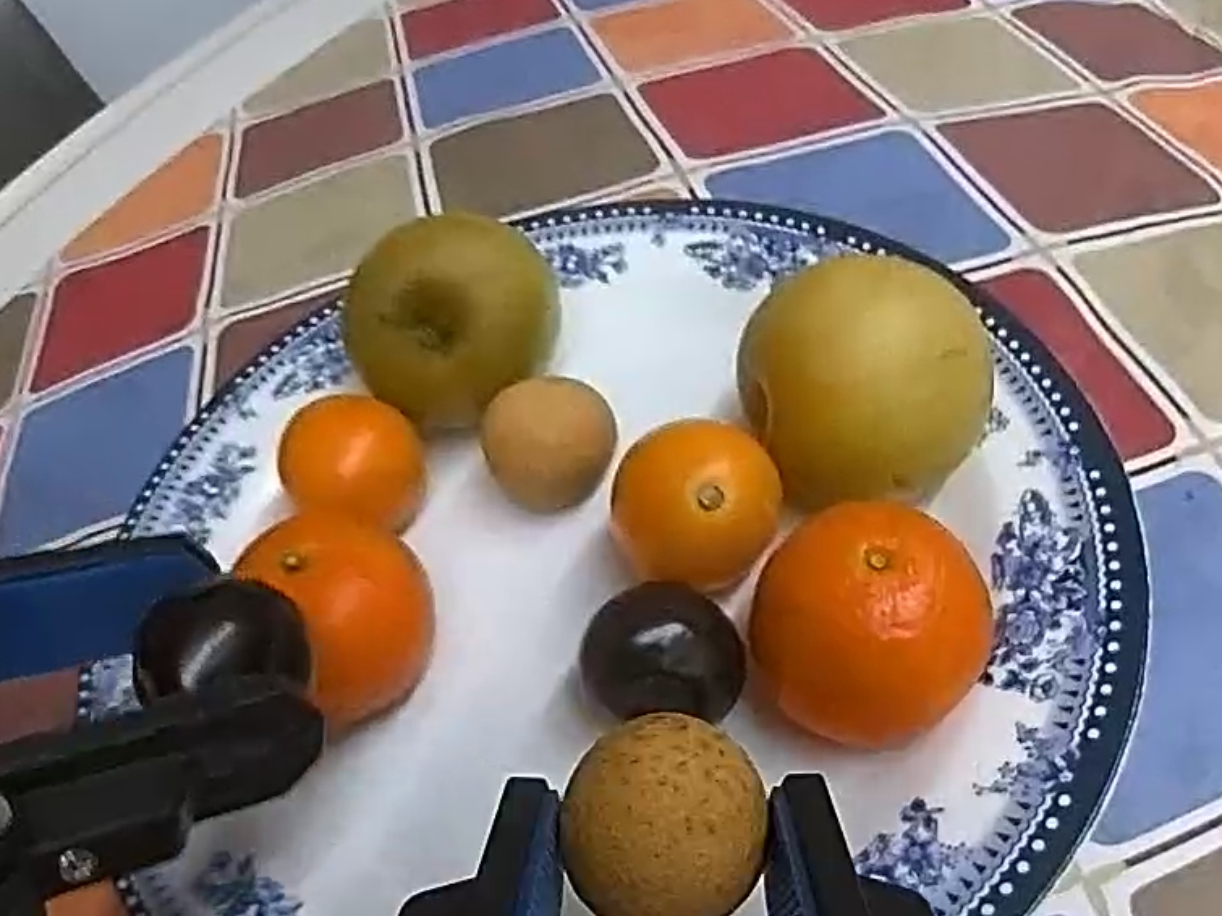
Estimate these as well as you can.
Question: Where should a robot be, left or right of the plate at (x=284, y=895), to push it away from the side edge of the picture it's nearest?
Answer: Left.

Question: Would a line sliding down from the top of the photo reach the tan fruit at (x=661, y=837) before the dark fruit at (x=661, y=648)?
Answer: No.

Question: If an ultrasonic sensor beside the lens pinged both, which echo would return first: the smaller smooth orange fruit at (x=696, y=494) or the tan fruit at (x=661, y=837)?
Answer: The tan fruit.

